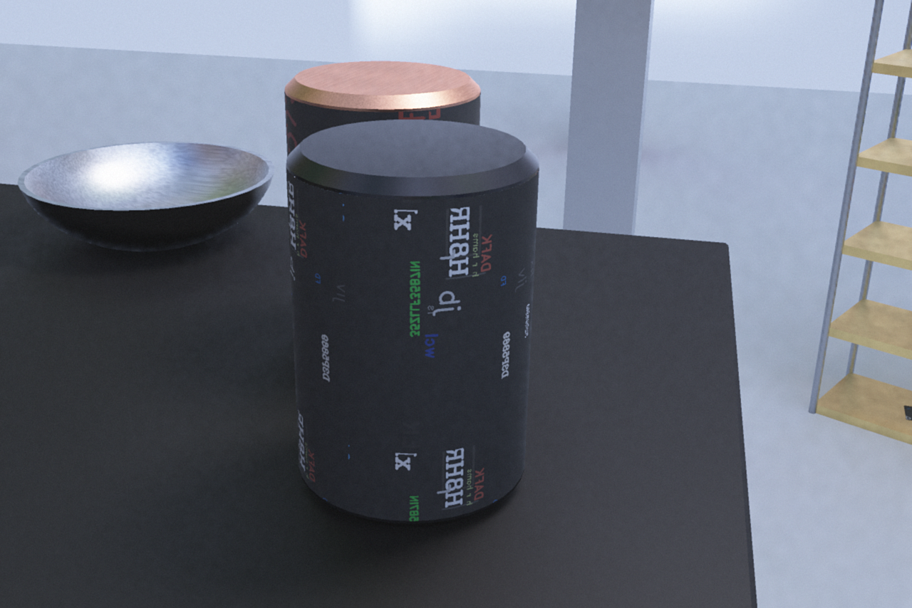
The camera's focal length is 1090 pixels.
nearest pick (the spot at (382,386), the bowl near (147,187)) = the spot at (382,386)
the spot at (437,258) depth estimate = 0.29 meters
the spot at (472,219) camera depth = 0.29 meters
